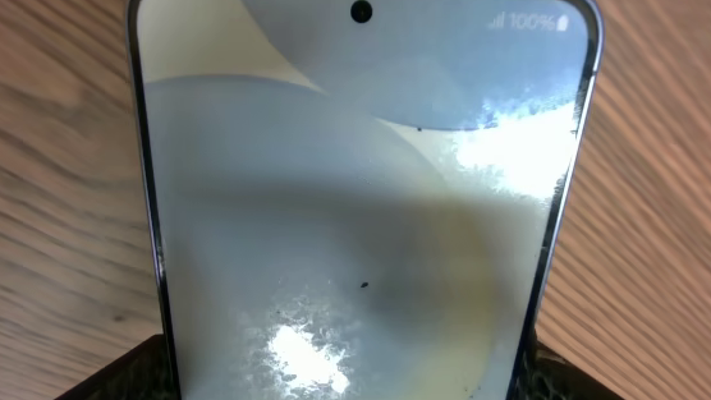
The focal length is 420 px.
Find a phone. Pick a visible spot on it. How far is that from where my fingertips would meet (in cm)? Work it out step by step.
Where the fingertips would meet: at (347, 358), depth: about 9.5 cm
Phone: at (363, 107), depth: about 7.2 cm
Ahead = object depth - fingertip depth = 7.2 - 9.5 = -2.3 cm
Right of the fingertips: about 0.3 cm
Down from the fingertips: about -5.2 cm
Straight-line distance = sqrt(ahead^2 + right^2 + down^2) = sqrt((-2.3)^2 + 0.3^2 + (-5.2)^2) = 5.7 cm
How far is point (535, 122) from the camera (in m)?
0.072
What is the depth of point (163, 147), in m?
0.074
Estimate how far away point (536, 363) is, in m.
0.082
